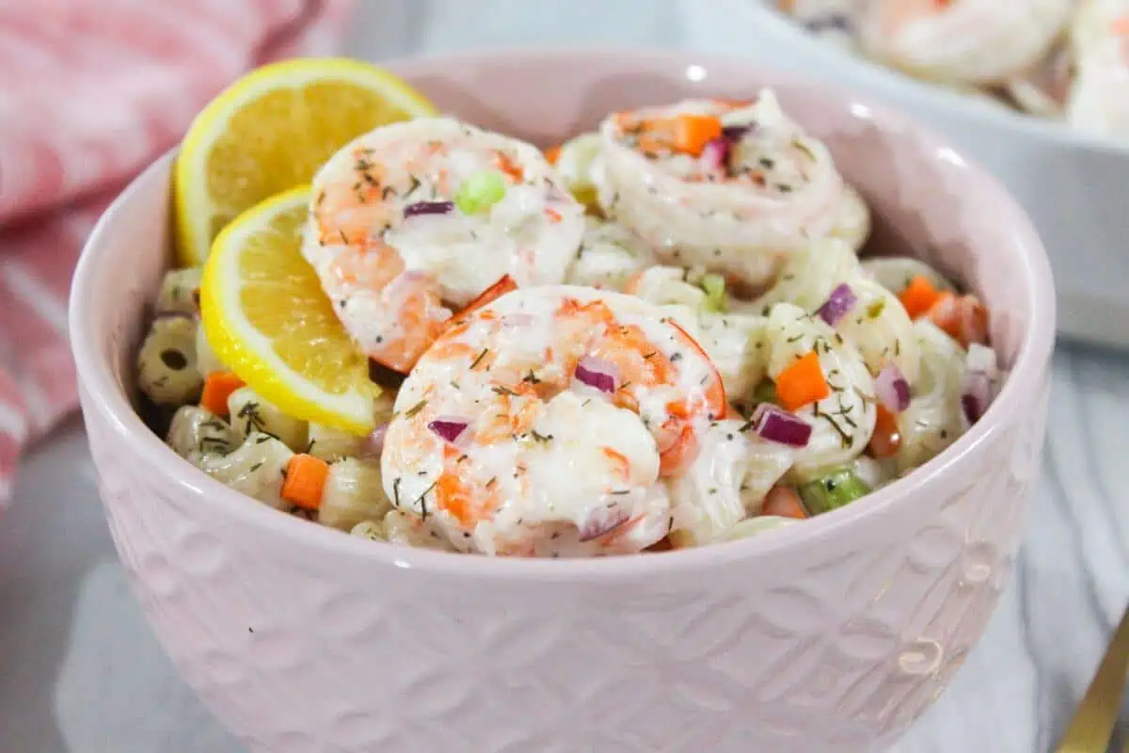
Which one is closer up, the bowl rim at (577,567) or the lemon slice at (276,136)? Tell me briefly. It looks like the bowl rim is nearer.
how far between the lemon slice at (276,136) and the shrimp at (551,424)
In mm, please. A rough figure will do. Tell me briefly. roughly 94 millimeters
In this image, is the shrimp at (551,424) over 500 millimeters away from the camera? (Y/N) N
Let me know the depth of the elbow macaroni pasta at (842,378). In mm, please. A rough figure will do. Tell me briefly. It's roughly 278 millimeters from the lens.
What distance separates the shrimp macaroni salad at (570,339) from the camera? In mm, please. A rough figure will do. Tell me briefly. Roughly 258 millimeters.
